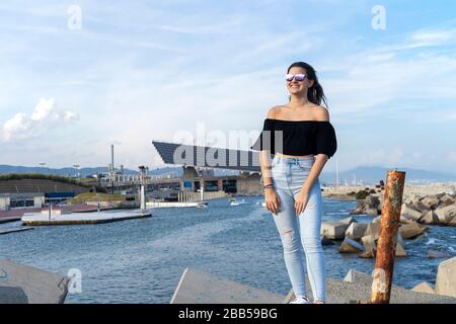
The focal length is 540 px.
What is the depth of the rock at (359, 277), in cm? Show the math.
Edge pixels: (345, 274), (371, 281)
True size ≈ 35.6 cm
Size in pixels = √((371 - 345)² + (281 - 274)²) = 27 px
Depth = focal length · true size / size in pixels = 540 · 35.6 / 27 = 712.0 cm
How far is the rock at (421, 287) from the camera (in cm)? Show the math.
Edge pixels: (411, 289), (434, 292)
True size ≈ 39.8 cm
Size in pixels = √((434 - 411)² + (292 - 289)²) = 23 px
Depth = focal length · true size / size in pixels = 540 · 39.8 / 23 = 934.4 cm
